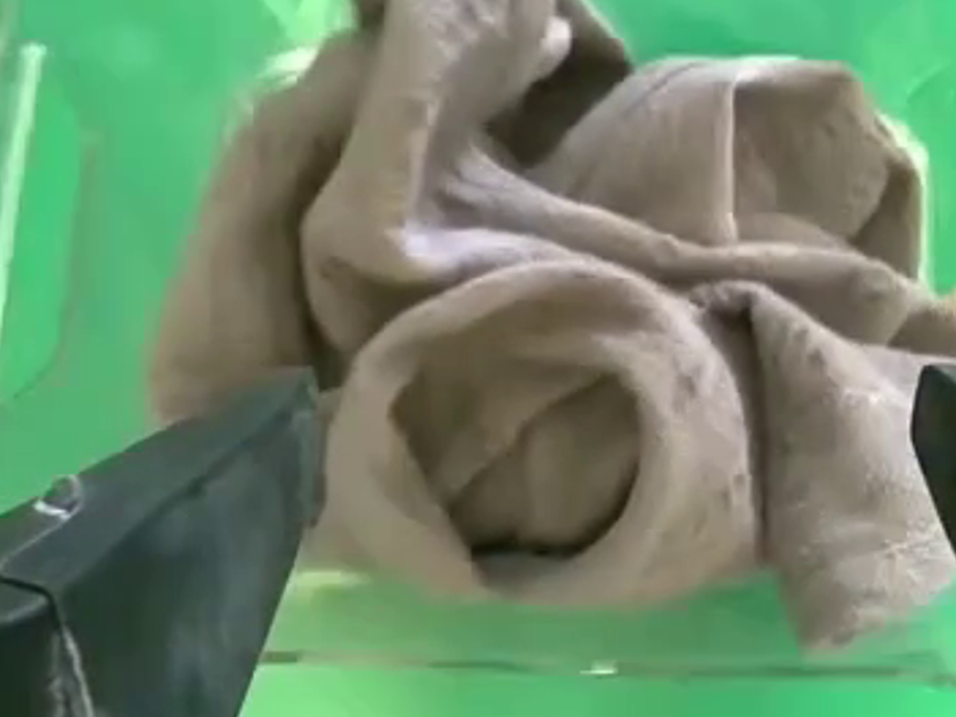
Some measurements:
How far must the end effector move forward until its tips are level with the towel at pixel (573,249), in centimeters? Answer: 7.7
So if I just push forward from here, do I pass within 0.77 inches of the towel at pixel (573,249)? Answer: yep
